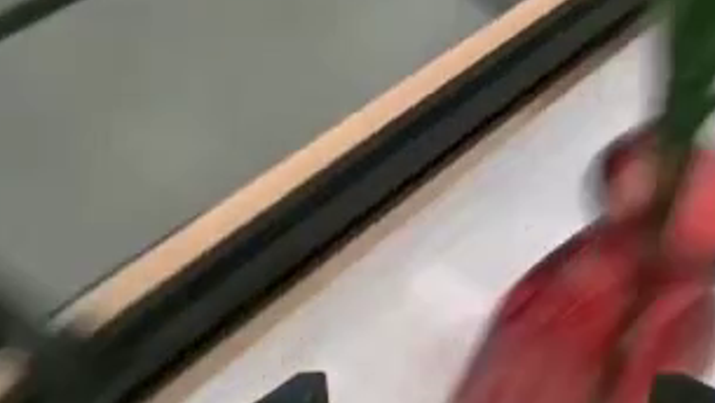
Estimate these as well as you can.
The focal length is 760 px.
Pick the farther one: the surface at (298, 310) or the surface at (36, 92).
=> the surface at (36, 92)
Let me know the depth of the surface at (357, 176). Give it in millimetres. A rough figure will do.
=> 270 mm
Compute the depth of the surface at (155, 78) in camera coordinates. Give it in millimetres. A rough figure will do.
=> 1471 mm
does the surface at (202, 401) sit further than 300 mm away from the lens
=> no
Range to the surface at (411, 97)? Give it in millimetres. A rough figure will do.
=> 299 mm
In this picture, how far from the camera is the surface at (160, 394)? Give it in millimetres. A rough figure will do.
=> 229 mm
What is the distance between the surface at (411, 97) and the surface at (298, 310), measured point to point? Give it in millimetres. A rough figure will do.
=> 99 mm
